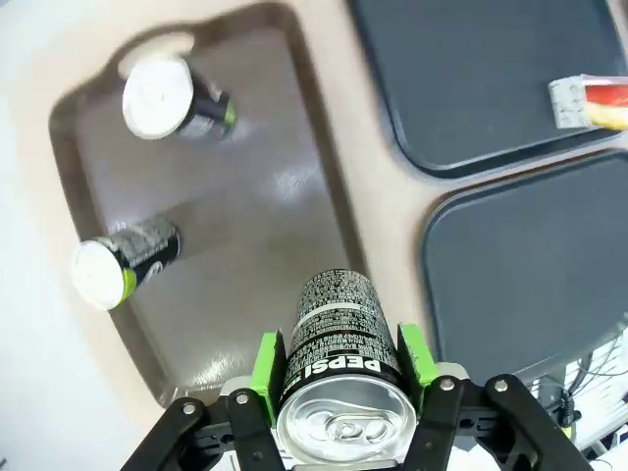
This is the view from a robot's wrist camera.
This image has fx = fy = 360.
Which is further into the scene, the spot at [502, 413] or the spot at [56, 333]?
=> The spot at [56, 333]
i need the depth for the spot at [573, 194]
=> Approximately 12.9 inches
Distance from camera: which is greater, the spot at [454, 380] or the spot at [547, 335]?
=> The spot at [547, 335]
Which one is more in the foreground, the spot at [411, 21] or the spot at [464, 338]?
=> The spot at [411, 21]
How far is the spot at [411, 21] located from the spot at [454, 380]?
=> Approximately 12.5 inches
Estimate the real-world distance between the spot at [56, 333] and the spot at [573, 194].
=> Approximately 26.8 inches
